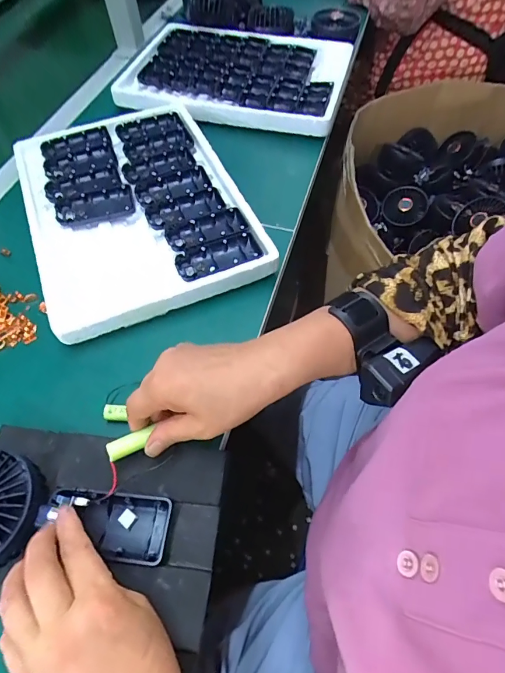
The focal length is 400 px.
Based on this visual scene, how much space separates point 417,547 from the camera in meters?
0.209

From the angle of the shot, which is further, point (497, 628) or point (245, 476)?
point (245, 476)

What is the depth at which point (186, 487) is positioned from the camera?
315 mm

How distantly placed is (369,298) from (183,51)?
59.9cm

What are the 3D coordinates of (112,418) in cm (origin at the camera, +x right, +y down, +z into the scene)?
(-12.9, 7.5, 36.4)

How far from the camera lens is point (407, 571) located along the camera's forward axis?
0.685ft

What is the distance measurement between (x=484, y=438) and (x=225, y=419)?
0.160 meters

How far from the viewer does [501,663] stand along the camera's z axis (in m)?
0.153

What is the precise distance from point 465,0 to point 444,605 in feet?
3.033

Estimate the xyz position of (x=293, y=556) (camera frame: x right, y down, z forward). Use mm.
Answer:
(97, 525, 950)

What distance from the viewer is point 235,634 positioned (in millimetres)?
460

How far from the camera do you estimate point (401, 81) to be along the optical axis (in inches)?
34.52

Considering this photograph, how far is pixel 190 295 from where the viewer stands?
0.426 metres

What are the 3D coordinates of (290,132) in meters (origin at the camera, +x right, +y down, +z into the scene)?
(0.055, -0.297, 0.576)

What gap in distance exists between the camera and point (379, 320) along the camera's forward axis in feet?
1.024

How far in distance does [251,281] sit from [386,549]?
0.300 m

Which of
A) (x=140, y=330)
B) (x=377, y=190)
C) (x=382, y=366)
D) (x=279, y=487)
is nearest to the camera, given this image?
(x=382, y=366)

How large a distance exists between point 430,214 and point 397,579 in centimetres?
71.7

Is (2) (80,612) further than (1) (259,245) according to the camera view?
No

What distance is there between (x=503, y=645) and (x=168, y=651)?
18.3 centimetres

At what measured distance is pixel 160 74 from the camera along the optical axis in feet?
2.071

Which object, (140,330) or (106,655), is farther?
(140,330)

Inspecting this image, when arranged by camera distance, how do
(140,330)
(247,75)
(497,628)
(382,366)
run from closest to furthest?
(497,628) < (382,366) < (140,330) < (247,75)
